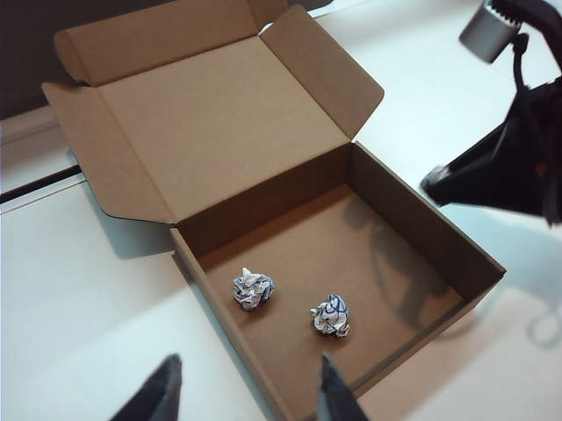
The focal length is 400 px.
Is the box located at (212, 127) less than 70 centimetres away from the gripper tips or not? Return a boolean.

True

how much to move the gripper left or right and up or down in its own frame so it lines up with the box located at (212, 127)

6.9 centimetres to the left; 3.9 centimetres down

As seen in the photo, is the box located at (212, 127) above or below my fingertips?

Above

